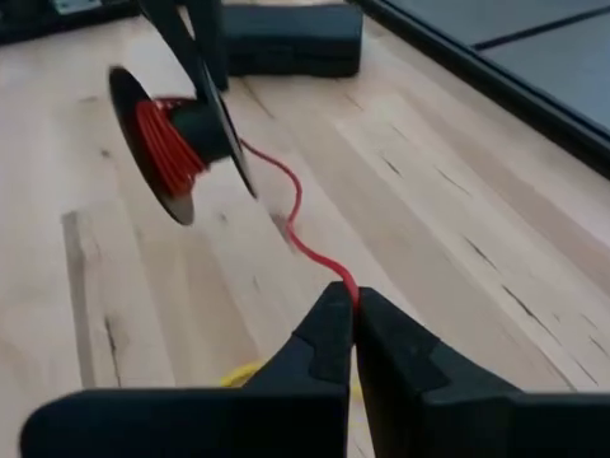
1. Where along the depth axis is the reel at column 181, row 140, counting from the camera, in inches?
6.2
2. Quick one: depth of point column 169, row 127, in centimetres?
15.7
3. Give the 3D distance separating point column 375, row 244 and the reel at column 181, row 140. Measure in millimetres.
145
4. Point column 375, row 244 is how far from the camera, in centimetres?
26.1
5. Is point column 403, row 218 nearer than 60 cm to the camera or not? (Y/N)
Y
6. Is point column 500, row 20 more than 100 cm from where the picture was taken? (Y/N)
Y
